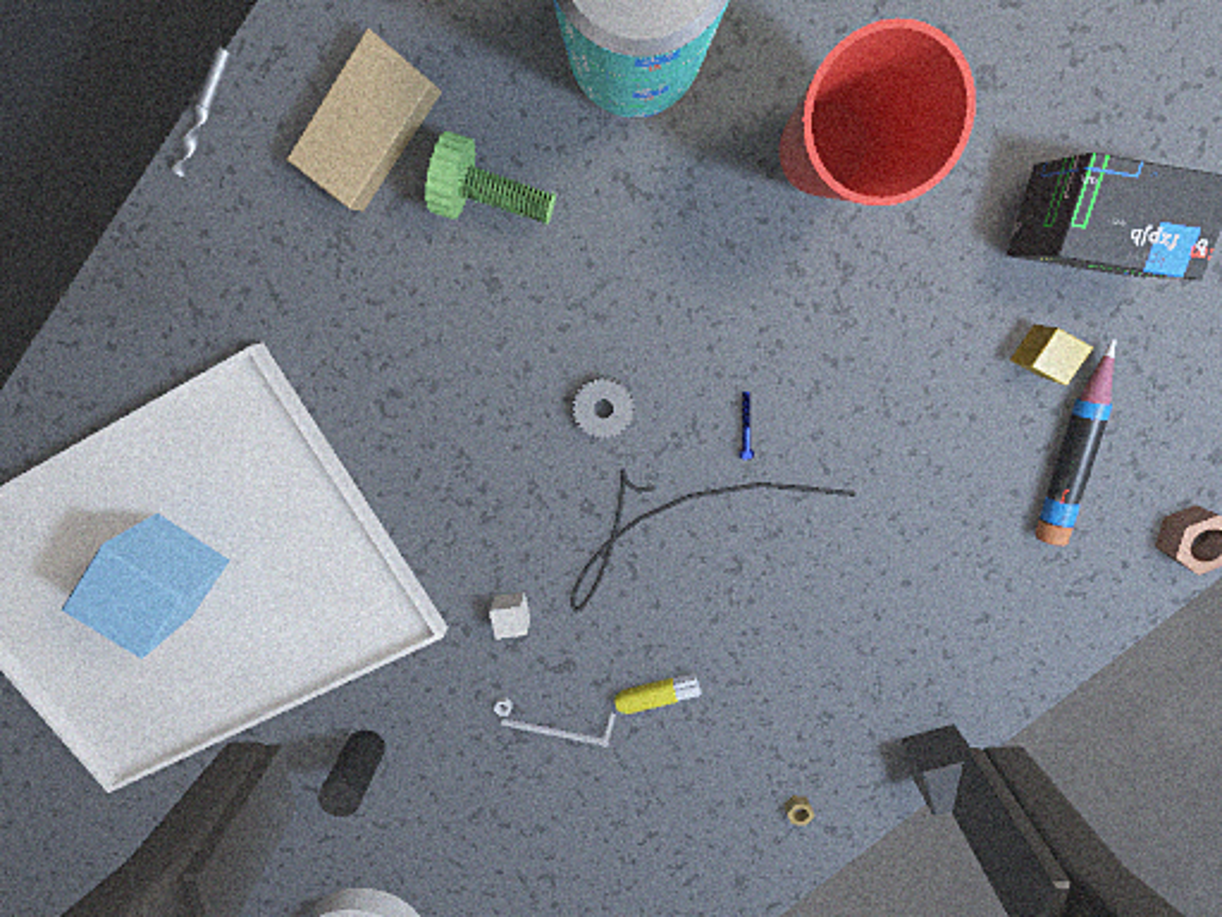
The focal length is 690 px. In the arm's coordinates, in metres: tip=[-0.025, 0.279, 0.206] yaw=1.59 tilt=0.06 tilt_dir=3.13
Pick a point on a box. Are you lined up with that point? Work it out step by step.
Box: pixel (363, 122)
Spot straight below the gripper: (620, 401)
Error right in the image: about -0.122 m
Error up in the image: about 0.138 m
Image right, in the arm's axes = (cos(yaw), sin(yaw)) = (cos(1.59), sin(1.59)) = (-0.019, 1.000)
Image up, in the arm's axes = (-sin(yaw), cos(yaw)) = (-1.000, -0.019)
Move = error right * image right + error up * image up = -0.122 * (-0.019, 1.000) + 0.138 * (-1.000, -0.019) = (-0.136, -0.125) m
Target = tip + move = (-0.025, 0.279) + (-0.136, -0.125) = (-0.161, 0.154) m
Length of the move = sqrt((-0.136)^2 + (-0.125)^2) = 0.185 m
Lined up (within 0.02 m)? 0.185 >= 0.02, so no
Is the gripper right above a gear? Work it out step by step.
Gear: pixel (595, 419)
Spot straight below the gripper: (620, 401)
Error right in the image: about -0.014 m
Error up in the image: about -0.010 m
Image right, in the arm's axes = (cos(yaw), sin(yaw)) = (cos(1.59), sin(1.59)) = (-0.019, 1.000)
Image up, in the arm's axes = (-sin(yaw), cos(yaw)) = (-1.000, -0.019)
Move = error right * image right + error up * image up = -0.014 * (-0.019, 1.000) + (-0.010) * (-1.000, -0.019) = (0.010, -0.014) m
Target = tip + move = (-0.025, 0.279) + (0.010, -0.014) = (-0.015, 0.265) m
Length of the move = sqrt(0.010^2 + (-0.014)^2) = 0.017 m
Lined up (within 0.02 m)? 0.017 < 0.02, so yes
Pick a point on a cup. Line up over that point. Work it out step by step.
Cup: pixel (881, 115)
Spot straight below the gripper: (620, 401)
Error right in the image: about 0.124 m
Error up in the image: about 0.139 m
Image right, in the arm's axes = (cos(yaw), sin(yaw)) = (cos(1.59), sin(1.59)) = (-0.019, 1.000)
Image up, in the arm's axes = (-sin(yaw), cos(yaw)) = (-1.000, -0.019)
Move = error right * image right + error up * image up = 0.124 * (-0.019, 1.000) + 0.139 * (-1.000, -0.019) = (-0.141, 0.121) m
Target = tip + move = (-0.025, 0.279) + (-0.141, 0.121) = (-0.166, 0.400) m
Length of the move = sqrt((-0.141)^2 + 0.121^2) = 0.186 m
Already lined up (within 0.02 m)? 0.186 >= 0.02, so no
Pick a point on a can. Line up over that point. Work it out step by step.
Can: pixel (636, 48)
Spot straight below the gripper: (620, 401)
Error right in the image: about 0.006 m
Error up in the image: about 0.144 m
Image right, in the arm's axes = (cos(yaw), sin(yaw)) = (cos(1.59), sin(1.59)) = (-0.019, 1.000)
Image up, in the arm's axes = (-sin(yaw), cos(yaw)) = (-1.000, -0.019)
Move = error right * image right + error up * image up = 0.006 * (-0.019, 1.000) + 0.144 * (-1.000, -0.019) = (-0.144, 0.003) m
Target = tip + move = (-0.025, 0.279) + (-0.144, 0.003) = (-0.169, 0.282) m
Length of the move = sqrt((-0.144)^2 + 0.003^2) = 0.144 m
Already lined up (within 0.02 m)? 0.144 >= 0.02, so no
